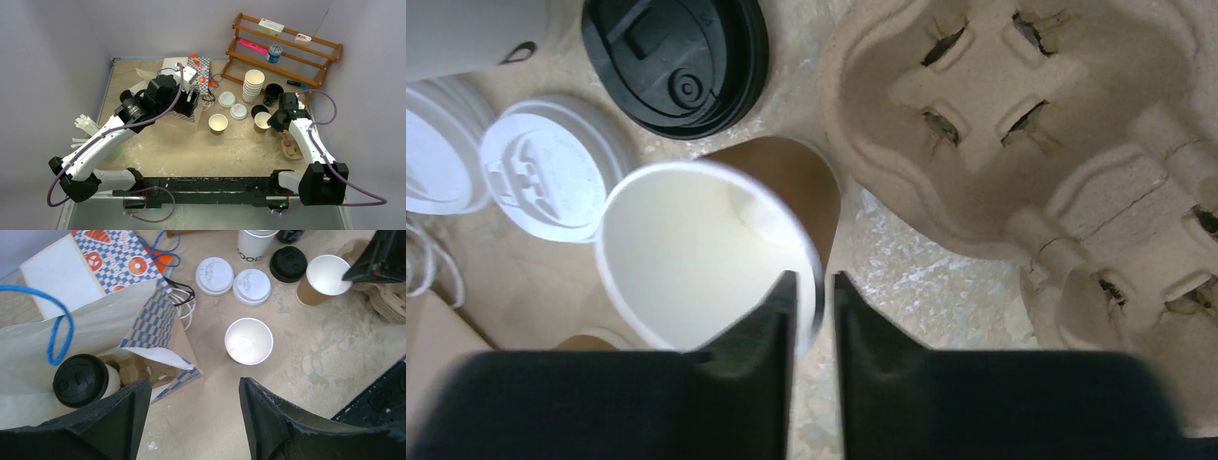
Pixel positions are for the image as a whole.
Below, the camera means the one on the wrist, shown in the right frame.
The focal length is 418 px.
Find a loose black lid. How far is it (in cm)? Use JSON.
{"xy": [675, 59], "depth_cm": 18.8}
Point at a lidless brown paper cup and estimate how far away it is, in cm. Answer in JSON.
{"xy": [693, 250], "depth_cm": 19.2}
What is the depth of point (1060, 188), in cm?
13.9
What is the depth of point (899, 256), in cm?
23.5
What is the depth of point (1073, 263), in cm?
14.9
